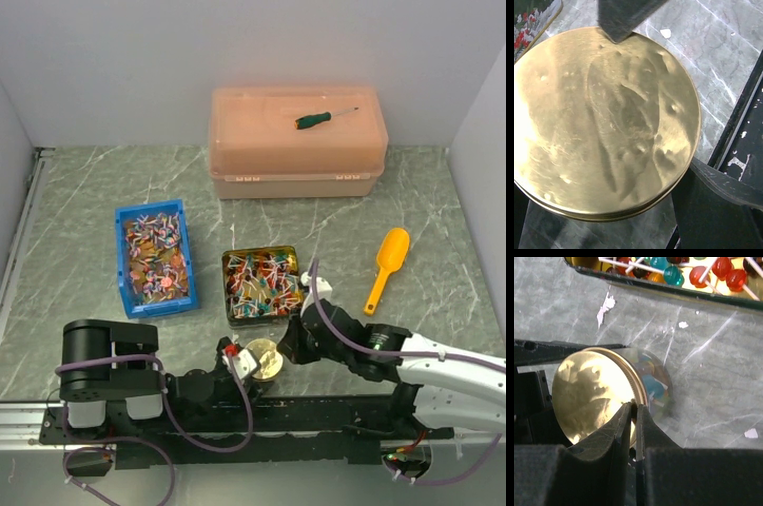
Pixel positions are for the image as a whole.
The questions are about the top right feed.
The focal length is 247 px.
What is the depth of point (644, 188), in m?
0.084
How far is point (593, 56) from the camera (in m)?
0.106
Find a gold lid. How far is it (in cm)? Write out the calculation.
Pixel: (597, 117)
Edges: (582, 220), (609, 40)
Apparent size = √((609 - 582)² + (220 - 40)²) = 182 px
True size ≈ 7.5 cm
Depth = focal length · true size / apparent size = 247 · 7.5 / 182 = 10.2 cm
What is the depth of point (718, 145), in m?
0.159
